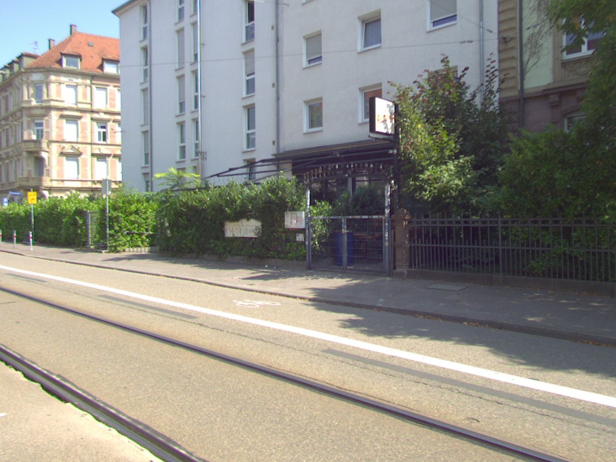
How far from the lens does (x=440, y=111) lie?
1232 centimetres

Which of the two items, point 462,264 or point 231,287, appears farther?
point 462,264

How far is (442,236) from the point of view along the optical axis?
11.4m

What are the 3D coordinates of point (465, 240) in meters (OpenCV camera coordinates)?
(3.94, 0.22, 11.68)

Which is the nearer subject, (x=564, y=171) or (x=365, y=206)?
(x=564, y=171)

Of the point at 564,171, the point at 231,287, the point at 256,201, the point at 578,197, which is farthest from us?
the point at 256,201

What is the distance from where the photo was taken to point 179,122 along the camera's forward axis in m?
28.2

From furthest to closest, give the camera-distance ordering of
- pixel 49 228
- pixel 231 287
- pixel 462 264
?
pixel 49 228
pixel 462 264
pixel 231 287

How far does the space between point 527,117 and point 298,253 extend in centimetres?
841

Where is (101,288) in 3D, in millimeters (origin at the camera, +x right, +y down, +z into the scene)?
(-4621, 1251, 10935)

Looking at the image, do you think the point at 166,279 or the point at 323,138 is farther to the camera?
the point at 323,138

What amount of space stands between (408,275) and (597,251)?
3.92m

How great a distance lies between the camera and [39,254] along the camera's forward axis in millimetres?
23293

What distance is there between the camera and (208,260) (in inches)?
642

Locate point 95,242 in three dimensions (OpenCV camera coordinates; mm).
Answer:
(-10331, 507, 23725)

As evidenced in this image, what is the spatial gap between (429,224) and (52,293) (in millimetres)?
8275

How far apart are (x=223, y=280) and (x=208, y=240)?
3.94 meters

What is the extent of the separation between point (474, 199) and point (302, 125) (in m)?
11.8

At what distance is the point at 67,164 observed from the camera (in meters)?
48.0

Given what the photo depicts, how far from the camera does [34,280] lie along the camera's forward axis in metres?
12.7

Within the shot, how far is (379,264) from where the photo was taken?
45.7 feet

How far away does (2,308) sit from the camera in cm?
845

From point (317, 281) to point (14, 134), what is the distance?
50001mm
